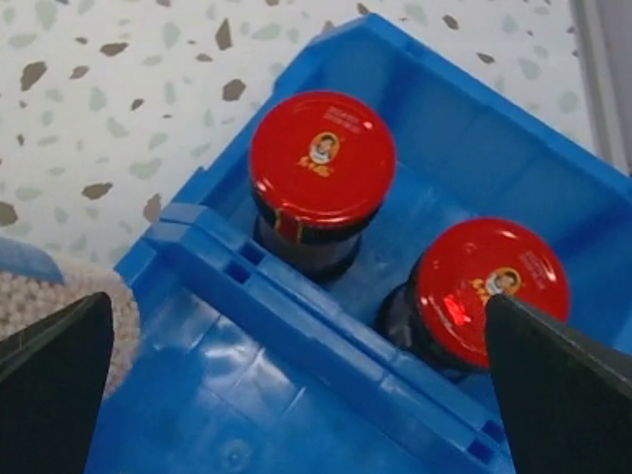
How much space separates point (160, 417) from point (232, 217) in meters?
0.130

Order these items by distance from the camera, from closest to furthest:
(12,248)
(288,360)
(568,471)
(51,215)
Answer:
(568,471), (12,248), (288,360), (51,215)

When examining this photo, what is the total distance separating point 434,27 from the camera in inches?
18.78

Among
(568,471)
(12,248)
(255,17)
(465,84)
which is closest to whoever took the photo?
(568,471)

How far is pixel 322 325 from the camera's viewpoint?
294 millimetres

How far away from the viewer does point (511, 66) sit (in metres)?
0.472

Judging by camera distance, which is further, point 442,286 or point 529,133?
point 529,133

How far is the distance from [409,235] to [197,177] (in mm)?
143

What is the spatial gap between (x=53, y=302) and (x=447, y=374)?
0.593ft

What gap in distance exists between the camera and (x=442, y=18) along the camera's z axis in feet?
1.573

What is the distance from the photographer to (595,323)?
0.336 metres

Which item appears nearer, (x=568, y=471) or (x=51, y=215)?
(x=568, y=471)

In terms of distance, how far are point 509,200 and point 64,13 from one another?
13.22 inches

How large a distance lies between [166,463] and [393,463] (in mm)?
133

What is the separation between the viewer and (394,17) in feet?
1.565

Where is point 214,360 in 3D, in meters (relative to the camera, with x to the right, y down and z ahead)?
(-0.062, 0.075, 0.393)

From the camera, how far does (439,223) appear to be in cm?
42.8

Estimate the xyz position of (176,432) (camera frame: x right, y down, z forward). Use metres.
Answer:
(-0.083, 0.115, 0.380)

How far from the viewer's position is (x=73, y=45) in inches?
17.80

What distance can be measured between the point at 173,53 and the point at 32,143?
11.5cm

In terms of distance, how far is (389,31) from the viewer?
13.47 inches

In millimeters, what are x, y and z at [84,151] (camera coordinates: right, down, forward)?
(-155, -57, 429)

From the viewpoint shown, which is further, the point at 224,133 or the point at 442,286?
the point at 224,133
